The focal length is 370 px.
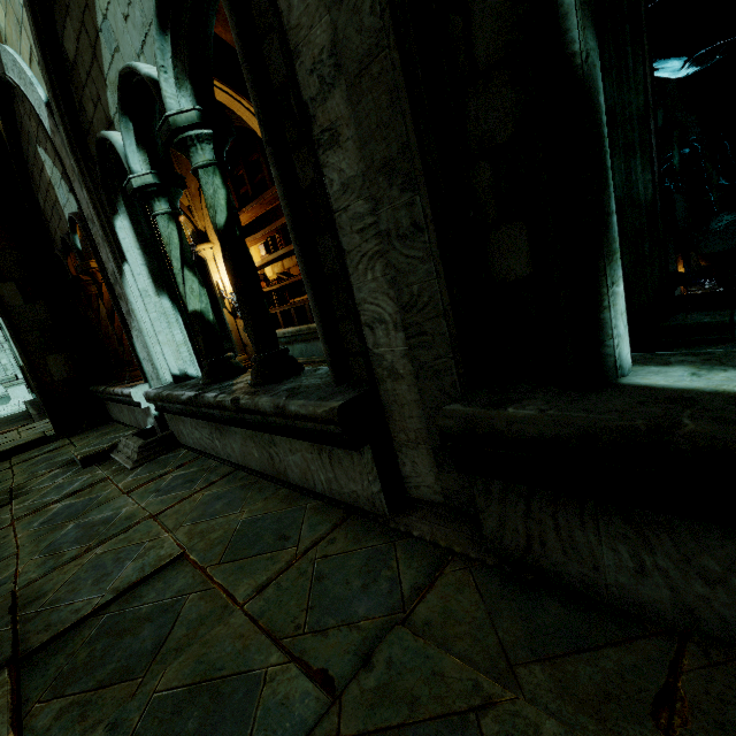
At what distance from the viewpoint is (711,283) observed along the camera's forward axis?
1752 inches

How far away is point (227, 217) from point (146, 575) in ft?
7.60

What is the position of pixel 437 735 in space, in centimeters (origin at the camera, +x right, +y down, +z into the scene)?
(19, 102, 102)

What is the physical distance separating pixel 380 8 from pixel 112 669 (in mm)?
2796

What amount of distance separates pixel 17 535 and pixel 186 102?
12.4 feet

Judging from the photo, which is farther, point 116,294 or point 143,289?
point 116,294

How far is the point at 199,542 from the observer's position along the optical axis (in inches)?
92.1

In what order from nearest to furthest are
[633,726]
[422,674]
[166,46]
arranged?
[633,726]
[422,674]
[166,46]

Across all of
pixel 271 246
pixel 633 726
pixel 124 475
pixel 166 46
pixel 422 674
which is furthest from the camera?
pixel 271 246

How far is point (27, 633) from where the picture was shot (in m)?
1.94

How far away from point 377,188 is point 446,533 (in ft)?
5.15

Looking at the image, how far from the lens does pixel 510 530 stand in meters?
1.46

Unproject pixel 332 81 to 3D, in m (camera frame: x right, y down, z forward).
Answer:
(-0.14, -1.14, 1.47)

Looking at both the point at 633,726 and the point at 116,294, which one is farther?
the point at 116,294

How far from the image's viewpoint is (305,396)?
209cm

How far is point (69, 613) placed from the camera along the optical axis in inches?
78.7

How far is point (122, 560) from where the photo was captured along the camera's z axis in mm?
2373

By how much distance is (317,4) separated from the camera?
1.40 meters

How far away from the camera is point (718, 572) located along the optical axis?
1.02 meters

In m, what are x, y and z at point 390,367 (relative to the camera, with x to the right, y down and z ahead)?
(0.11, 0.00, 1.77)

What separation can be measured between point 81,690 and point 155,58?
10.9ft

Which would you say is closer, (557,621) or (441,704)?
(441,704)

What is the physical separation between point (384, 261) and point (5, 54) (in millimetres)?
6257
